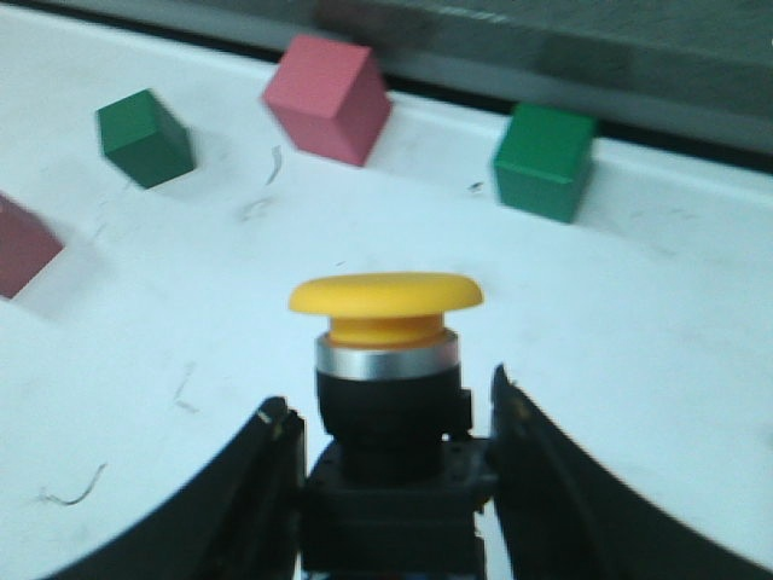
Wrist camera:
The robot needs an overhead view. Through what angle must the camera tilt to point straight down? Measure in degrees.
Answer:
27°
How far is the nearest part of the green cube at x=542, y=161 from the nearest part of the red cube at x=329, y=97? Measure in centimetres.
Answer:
10.0 centimeters
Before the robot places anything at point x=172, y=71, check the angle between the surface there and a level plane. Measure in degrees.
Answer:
0°
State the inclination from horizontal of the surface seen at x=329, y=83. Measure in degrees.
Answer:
0°
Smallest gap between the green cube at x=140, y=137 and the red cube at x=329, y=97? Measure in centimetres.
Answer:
8.2 centimeters
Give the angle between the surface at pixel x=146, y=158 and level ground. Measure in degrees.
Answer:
89°
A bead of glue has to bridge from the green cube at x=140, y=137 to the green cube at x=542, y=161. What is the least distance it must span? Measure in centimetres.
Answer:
23.4 centimeters
